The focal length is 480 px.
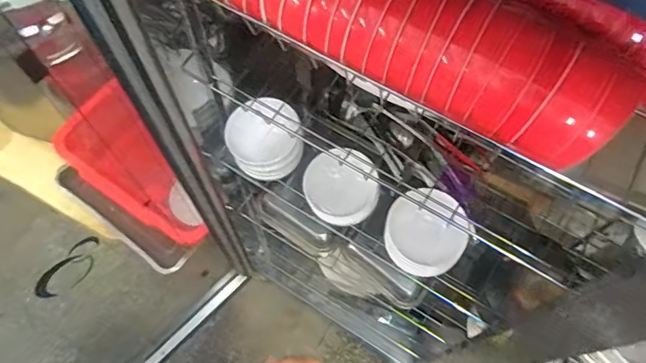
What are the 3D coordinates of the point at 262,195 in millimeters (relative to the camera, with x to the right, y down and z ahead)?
(-135, 31, 1089)

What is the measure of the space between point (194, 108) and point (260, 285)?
2.595 ft

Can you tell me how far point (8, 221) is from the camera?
5.570 feet

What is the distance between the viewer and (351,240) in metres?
1.042

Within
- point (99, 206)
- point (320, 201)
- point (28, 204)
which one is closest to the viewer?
point (320, 201)

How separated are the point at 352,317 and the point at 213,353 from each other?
0.454 meters

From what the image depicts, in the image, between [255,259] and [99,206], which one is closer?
[99,206]

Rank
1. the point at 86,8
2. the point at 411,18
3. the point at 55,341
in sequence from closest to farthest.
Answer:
the point at 86,8 → the point at 411,18 → the point at 55,341

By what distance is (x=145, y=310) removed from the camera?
1571 millimetres

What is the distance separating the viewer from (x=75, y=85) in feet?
4.093

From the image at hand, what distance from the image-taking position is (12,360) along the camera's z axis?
148.2 cm

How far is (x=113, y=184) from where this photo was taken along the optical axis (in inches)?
45.35

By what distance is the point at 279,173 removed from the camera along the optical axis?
84.1 centimetres

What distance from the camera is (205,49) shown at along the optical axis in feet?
2.142

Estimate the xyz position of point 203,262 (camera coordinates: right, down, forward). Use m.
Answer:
(-0.390, 0.266, 1.583)

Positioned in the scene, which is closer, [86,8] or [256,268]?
[86,8]

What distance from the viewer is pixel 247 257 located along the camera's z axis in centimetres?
141.3

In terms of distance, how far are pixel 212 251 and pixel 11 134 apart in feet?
2.191

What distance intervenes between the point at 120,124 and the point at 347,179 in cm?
66.0

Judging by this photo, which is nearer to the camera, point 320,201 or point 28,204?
point 320,201

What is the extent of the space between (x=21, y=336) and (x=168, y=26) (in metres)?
1.379

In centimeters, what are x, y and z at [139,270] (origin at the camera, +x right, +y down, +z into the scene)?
(-61.1, 29.7, 160.8)

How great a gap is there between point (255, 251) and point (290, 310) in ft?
0.728
